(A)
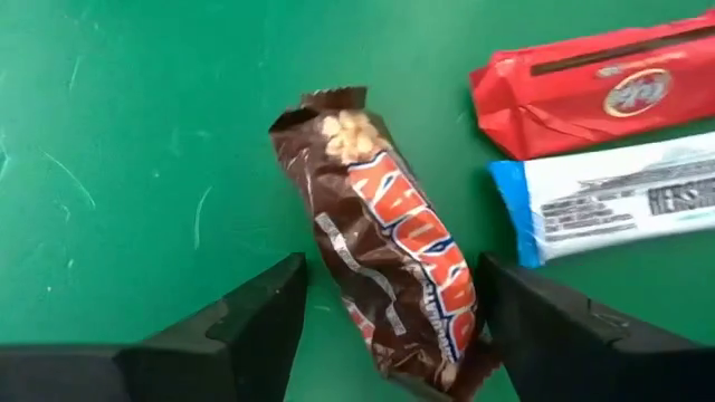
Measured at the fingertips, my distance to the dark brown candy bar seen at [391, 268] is 2.2 cm.
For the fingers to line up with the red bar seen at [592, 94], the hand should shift 5.9 cm right.
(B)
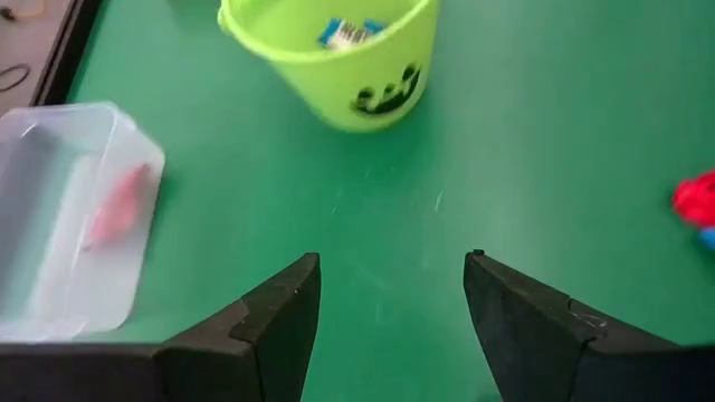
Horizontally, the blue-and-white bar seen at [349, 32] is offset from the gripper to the left.
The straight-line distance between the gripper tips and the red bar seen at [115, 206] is 27.4 cm.
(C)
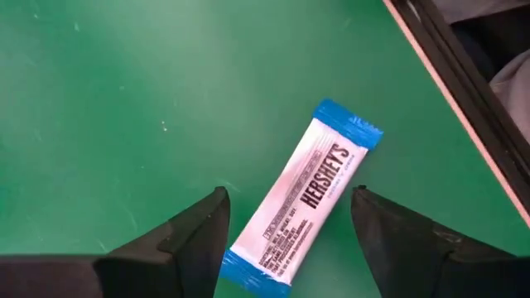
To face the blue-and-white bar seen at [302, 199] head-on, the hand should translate 0.5 cm right and 0.4 cm down.
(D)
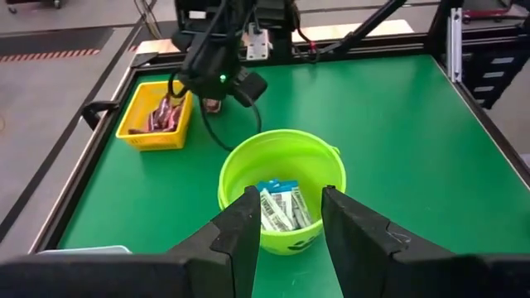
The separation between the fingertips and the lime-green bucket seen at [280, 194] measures 27.2 cm.
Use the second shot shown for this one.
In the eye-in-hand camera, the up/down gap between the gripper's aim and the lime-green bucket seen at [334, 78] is 5.3 cm up.
